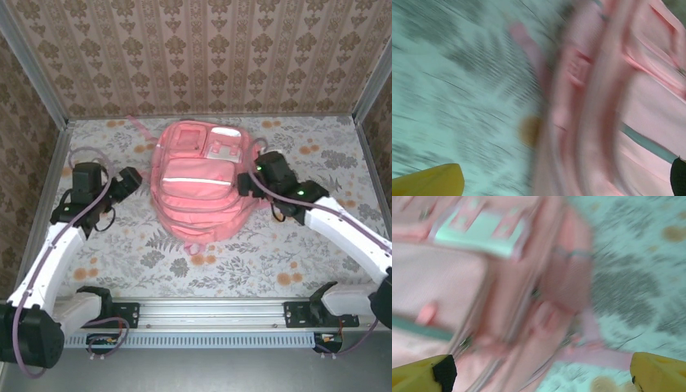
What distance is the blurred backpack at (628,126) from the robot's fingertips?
Approximately 14.0 cm.
